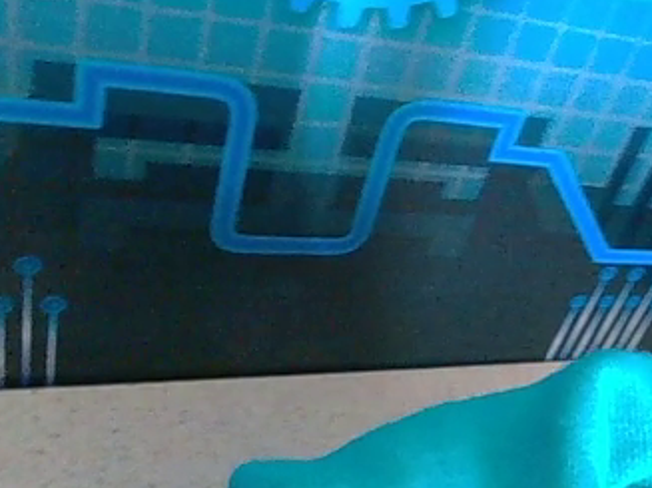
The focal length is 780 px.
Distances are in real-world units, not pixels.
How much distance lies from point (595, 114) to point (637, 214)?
14.1cm

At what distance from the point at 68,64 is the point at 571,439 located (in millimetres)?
494

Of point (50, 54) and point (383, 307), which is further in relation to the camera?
point (383, 307)

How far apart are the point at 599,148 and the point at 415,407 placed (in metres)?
0.297

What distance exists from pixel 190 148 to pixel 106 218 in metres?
0.083

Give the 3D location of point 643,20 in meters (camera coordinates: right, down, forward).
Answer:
(0.251, -0.177, 0.587)

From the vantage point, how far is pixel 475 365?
805 mm

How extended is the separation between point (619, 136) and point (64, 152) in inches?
17.66

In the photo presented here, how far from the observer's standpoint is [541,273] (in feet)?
2.448

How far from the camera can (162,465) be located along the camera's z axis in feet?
2.076

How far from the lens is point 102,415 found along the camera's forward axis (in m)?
0.659

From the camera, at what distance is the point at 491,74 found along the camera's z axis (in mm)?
589

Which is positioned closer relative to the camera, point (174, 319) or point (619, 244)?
point (174, 319)

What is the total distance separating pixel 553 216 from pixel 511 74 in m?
0.165

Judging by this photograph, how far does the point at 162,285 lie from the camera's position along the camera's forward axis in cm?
64.0

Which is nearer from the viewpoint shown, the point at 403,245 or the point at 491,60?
the point at 491,60

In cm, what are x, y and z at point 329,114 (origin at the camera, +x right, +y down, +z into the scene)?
(0.4, -9.6, 57.8)

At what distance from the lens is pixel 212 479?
2.073 ft

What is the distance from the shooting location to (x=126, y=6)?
496 millimetres

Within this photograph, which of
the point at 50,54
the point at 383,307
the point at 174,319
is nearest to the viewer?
the point at 50,54

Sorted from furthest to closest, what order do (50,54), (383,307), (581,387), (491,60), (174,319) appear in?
(383,307) → (174,319) → (491,60) → (50,54) → (581,387)

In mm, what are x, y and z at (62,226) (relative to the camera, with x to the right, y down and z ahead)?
(-187, -13, 583)

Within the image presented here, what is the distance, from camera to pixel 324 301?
0.696 meters
